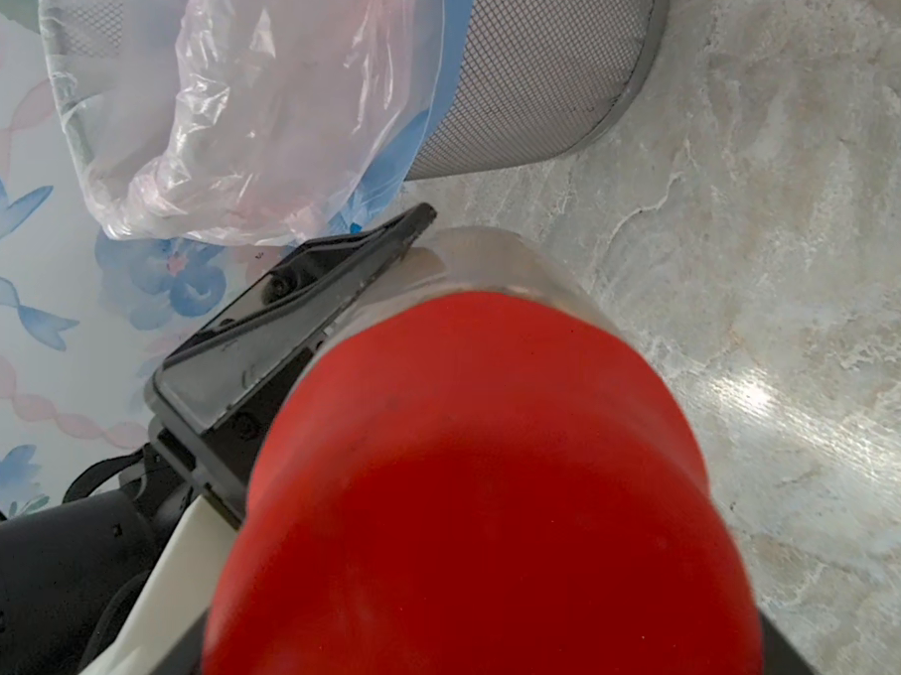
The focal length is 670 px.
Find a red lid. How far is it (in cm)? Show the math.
Location: (486, 633)
Edge pixels: (225, 567), (742, 567)
Span in the image = 742 − 225 = 517 px
Real span ≈ 5.7 cm
Depth = focal length × real span / span in the image = 670 × 5.7 / 517 = 7.4 cm
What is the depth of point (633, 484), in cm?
7.0
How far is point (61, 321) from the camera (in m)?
0.646
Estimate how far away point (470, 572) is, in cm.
6.9
